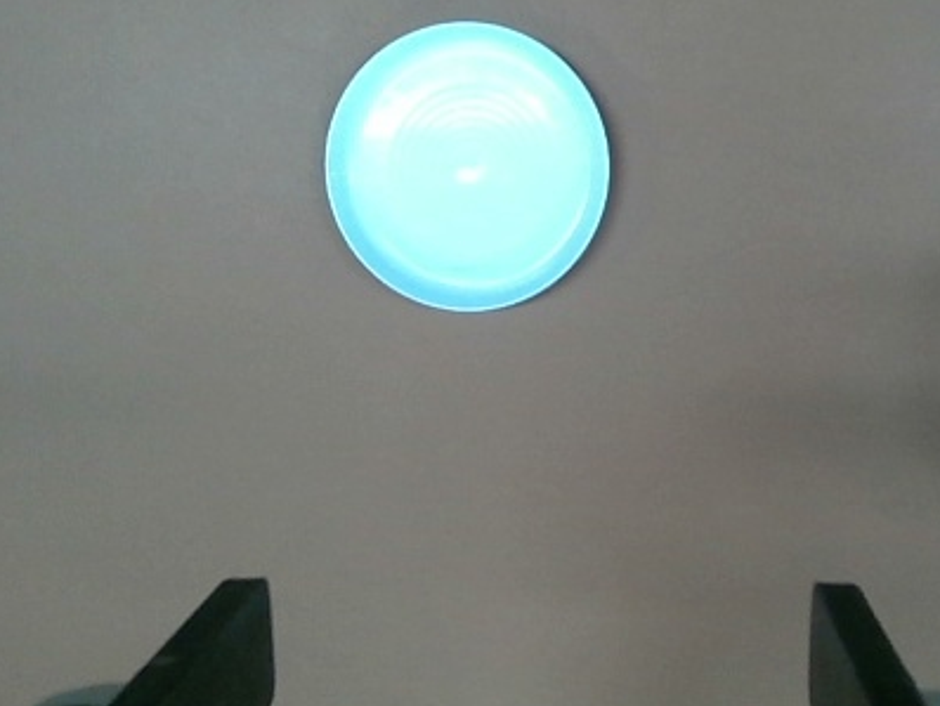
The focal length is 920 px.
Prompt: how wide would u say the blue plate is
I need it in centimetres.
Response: 18.5

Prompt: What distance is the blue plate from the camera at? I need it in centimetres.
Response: 59.9

